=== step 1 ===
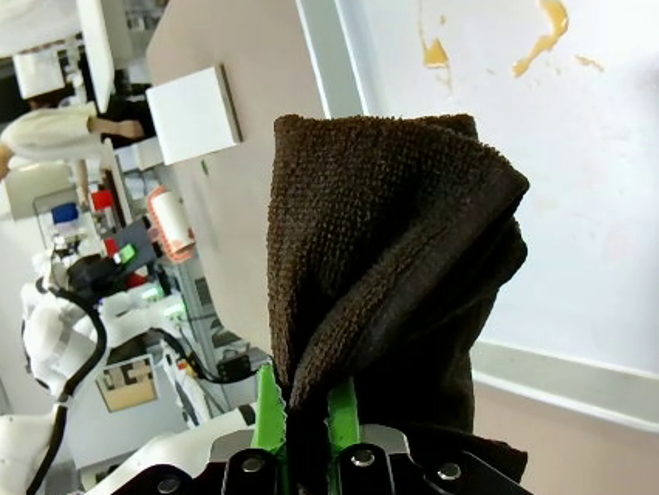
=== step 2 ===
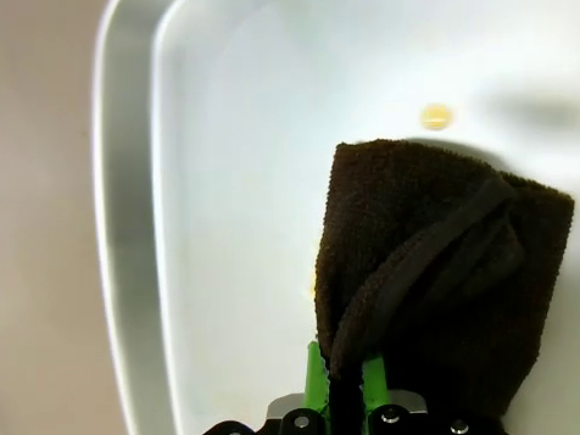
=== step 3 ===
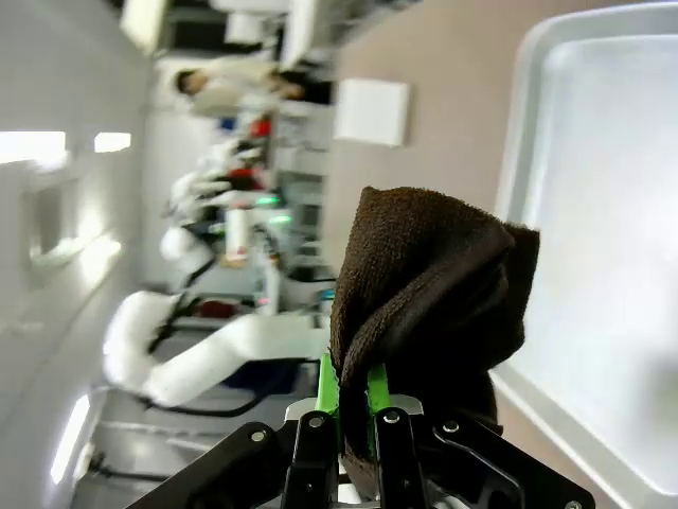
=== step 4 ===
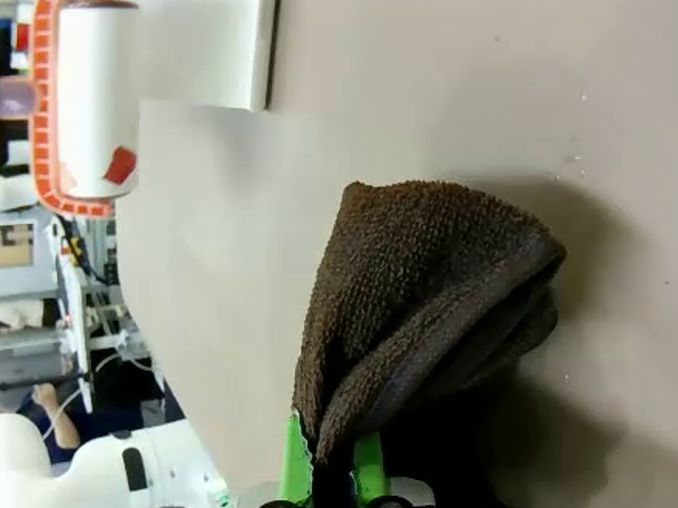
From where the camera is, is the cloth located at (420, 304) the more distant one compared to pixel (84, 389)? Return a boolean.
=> False
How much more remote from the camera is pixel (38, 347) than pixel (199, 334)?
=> Roughly 3769 millimeters.
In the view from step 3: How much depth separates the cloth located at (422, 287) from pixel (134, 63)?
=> Roughly 3900 millimeters.
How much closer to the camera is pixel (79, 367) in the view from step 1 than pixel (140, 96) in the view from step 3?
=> 3408 millimeters.
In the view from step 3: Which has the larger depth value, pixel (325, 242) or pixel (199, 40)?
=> Pixel (199, 40).
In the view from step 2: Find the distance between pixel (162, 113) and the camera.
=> Roughly 206 millimeters.
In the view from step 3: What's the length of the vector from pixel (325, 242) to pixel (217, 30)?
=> Roughly 5391 millimeters.
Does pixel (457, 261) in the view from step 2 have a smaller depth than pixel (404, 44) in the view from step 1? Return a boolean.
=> True
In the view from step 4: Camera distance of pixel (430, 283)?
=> Roughly 119 millimeters.
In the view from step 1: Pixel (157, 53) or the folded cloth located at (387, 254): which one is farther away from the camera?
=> Pixel (157, 53).
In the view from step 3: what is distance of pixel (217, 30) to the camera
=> Roughly 4854 millimeters.
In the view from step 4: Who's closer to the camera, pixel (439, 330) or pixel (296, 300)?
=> Pixel (439, 330).
